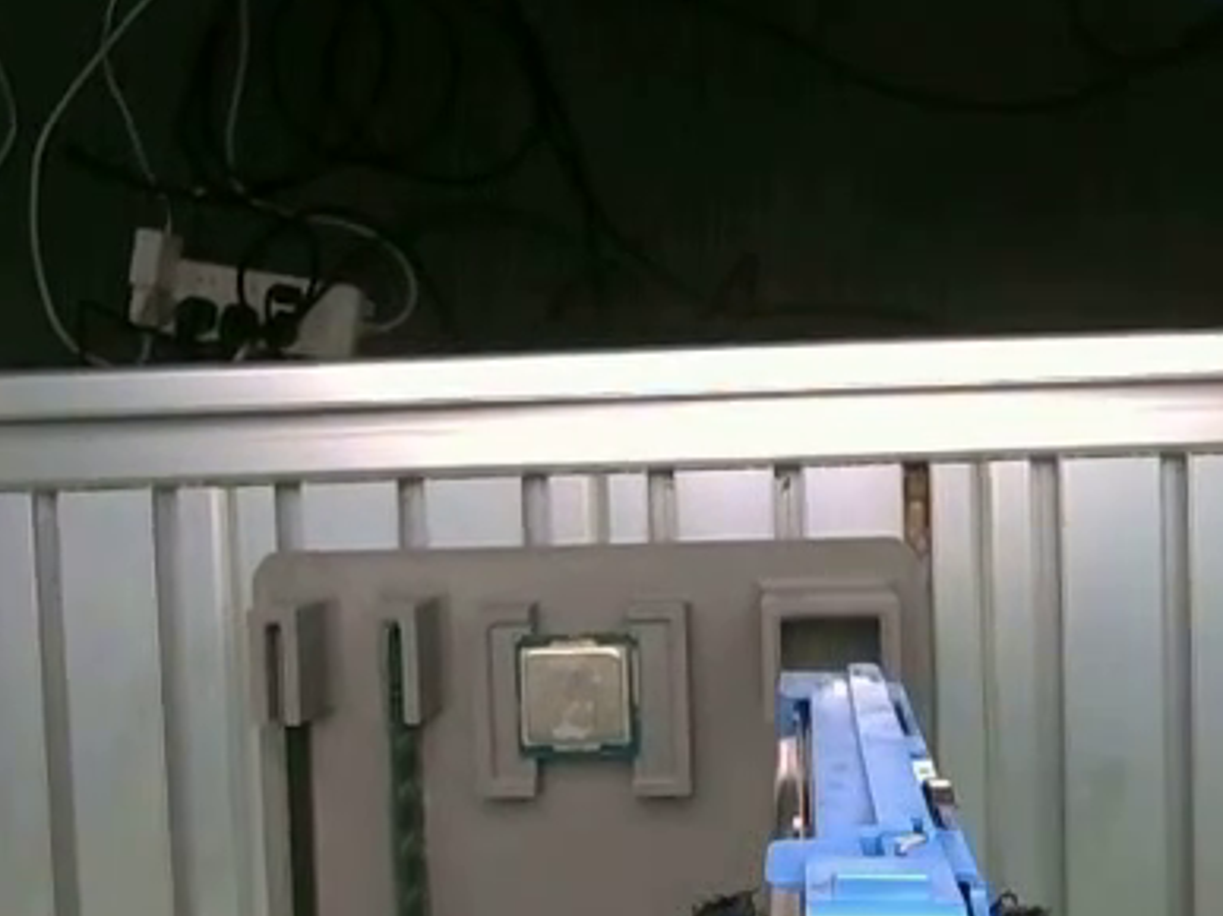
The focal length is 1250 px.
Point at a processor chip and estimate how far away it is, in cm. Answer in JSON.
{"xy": [576, 702], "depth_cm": 37.4}
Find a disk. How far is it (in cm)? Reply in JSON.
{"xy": [876, 810], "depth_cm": 16.0}
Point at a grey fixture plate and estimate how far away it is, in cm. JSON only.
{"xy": [548, 914], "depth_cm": 38.9}
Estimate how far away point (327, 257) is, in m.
1.226
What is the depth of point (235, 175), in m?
1.228
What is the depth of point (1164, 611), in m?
0.390
